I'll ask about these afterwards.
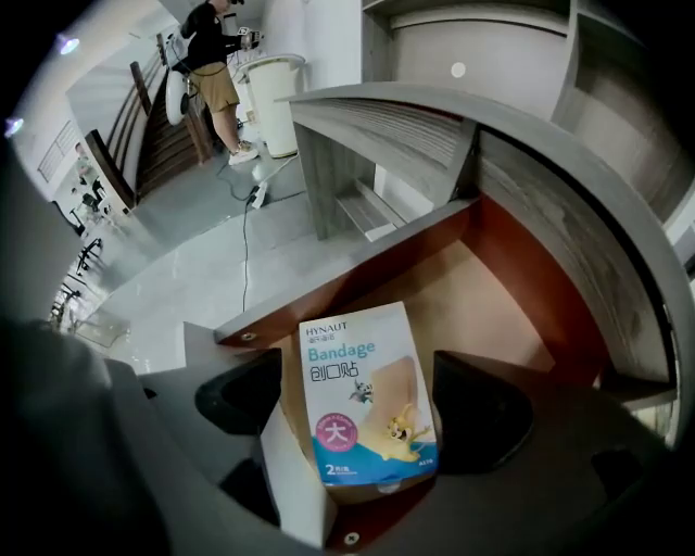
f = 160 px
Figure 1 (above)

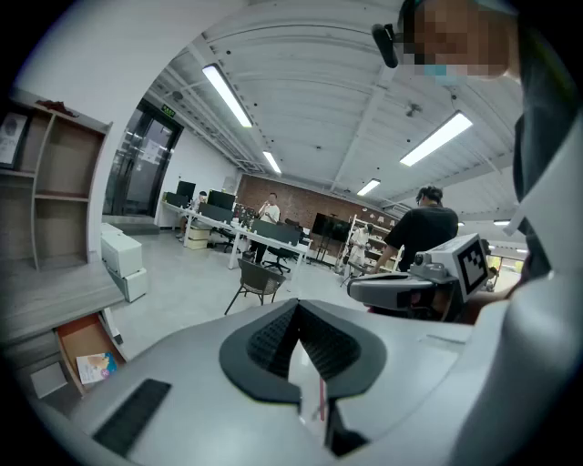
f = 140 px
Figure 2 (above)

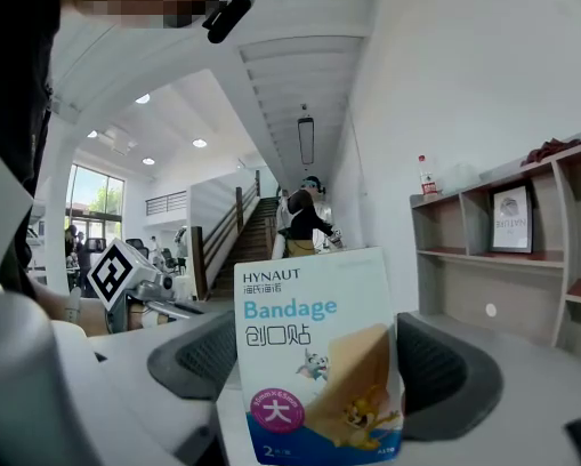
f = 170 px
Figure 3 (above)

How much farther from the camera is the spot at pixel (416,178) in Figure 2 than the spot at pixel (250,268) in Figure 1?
1.652 metres

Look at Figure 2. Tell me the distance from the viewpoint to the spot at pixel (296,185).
~4.564 metres

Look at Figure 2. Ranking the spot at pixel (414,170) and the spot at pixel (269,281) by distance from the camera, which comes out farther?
The spot at pixel (414,170)

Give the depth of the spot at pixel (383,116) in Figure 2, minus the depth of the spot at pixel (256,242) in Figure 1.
0.594 metres

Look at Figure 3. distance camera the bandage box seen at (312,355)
~0.069 metres

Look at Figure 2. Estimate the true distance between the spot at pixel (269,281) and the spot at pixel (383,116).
~2.662 metres

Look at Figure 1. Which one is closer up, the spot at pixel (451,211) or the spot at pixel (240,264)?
The spot at pixel (451,211)

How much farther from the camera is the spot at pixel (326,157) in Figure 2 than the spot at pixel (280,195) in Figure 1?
2.295 metres

